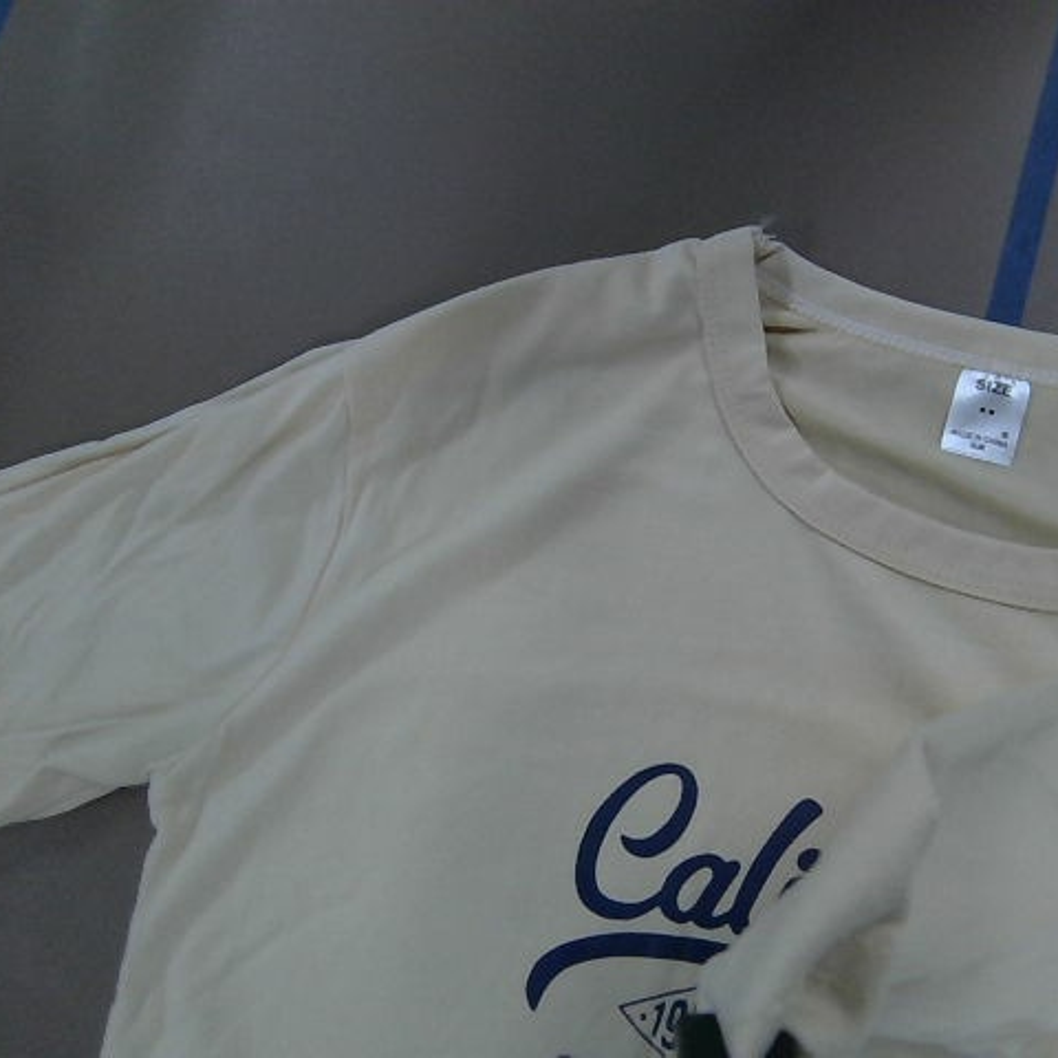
Measure the width of the label at (984, 417) from the image. Give it in centimeters. Roughly is fine.
=> 2 cm
From the camera, how far is the label at (984, 417)? Give it in centimeters. Roughly is fine.
=> 30 cm
